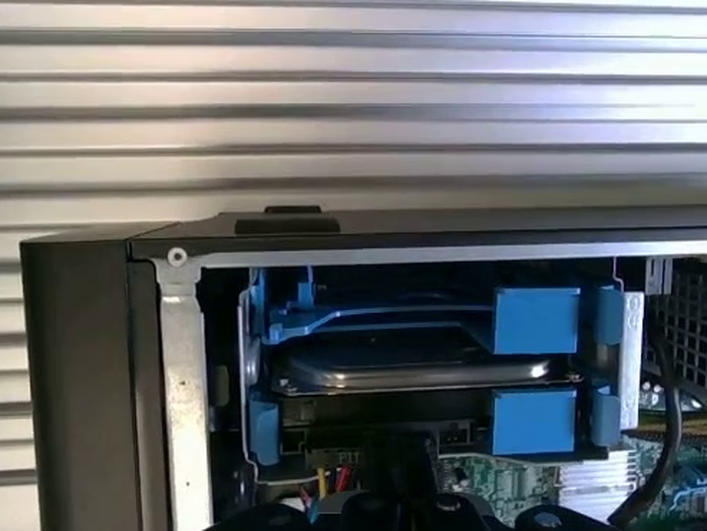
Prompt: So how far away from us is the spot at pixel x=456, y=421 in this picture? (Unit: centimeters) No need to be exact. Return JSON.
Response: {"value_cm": 18}

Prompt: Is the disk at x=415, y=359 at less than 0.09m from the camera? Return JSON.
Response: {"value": false}

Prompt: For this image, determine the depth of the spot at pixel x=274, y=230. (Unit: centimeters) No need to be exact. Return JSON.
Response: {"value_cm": 16}

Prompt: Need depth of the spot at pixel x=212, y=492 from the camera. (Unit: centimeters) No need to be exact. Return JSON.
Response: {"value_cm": 16}

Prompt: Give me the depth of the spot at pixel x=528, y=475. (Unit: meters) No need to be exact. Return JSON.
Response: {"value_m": 0.33}

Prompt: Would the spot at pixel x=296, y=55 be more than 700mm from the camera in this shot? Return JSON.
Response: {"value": false}

